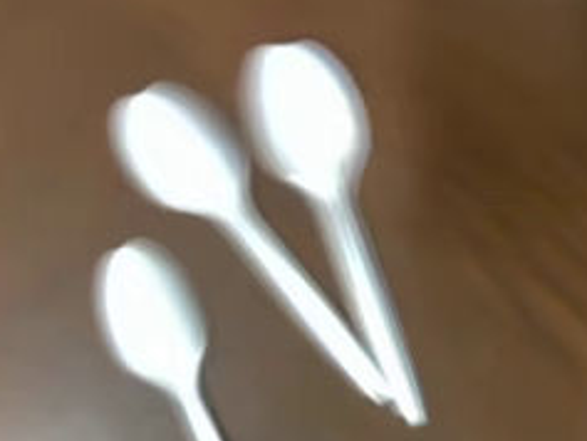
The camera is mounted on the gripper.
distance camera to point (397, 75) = 0.359 m
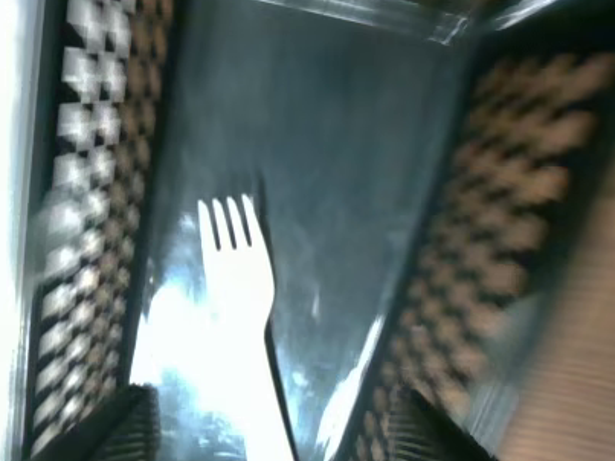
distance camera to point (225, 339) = 0.206 m
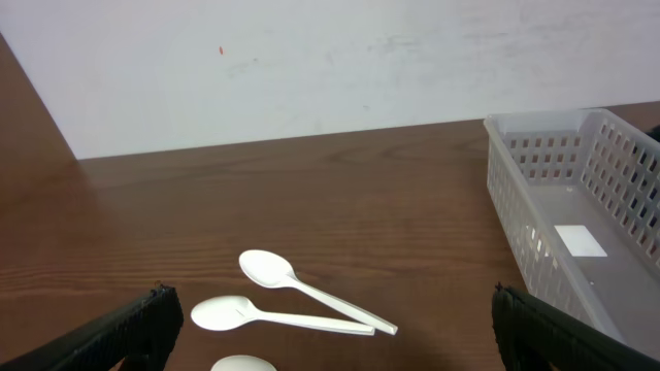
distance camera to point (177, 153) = 0.630 m
